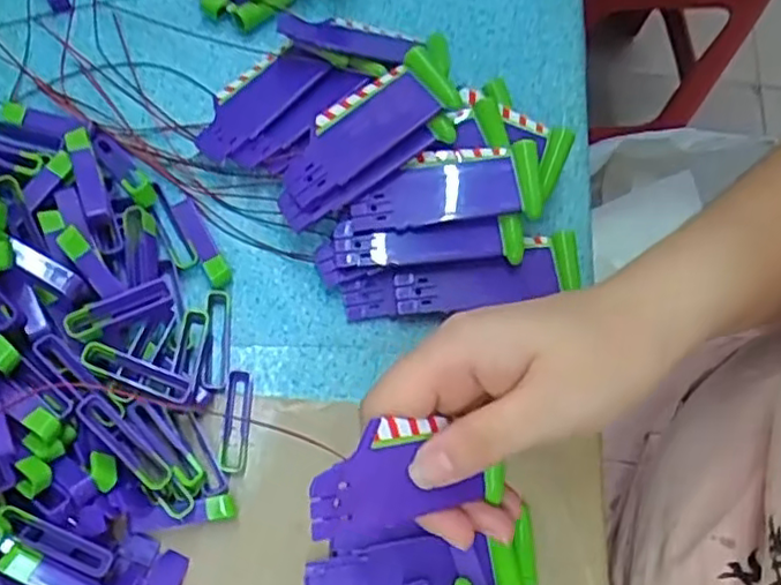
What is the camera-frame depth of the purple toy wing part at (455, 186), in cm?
34.7
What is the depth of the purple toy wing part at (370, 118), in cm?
34.4
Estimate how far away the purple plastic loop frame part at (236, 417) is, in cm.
33.2
